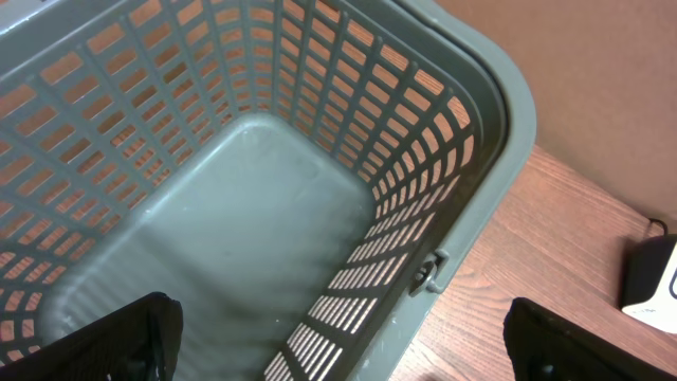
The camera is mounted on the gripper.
Query: Which way is the grey basket located at column 264, row 149, left or right of the gripper jaws?
Result: Going by the photo, left.
Query: Would a 90 cm advance of the TCP along its approach vector fall short of the grey basket located at column 264, row 149?
Result: no
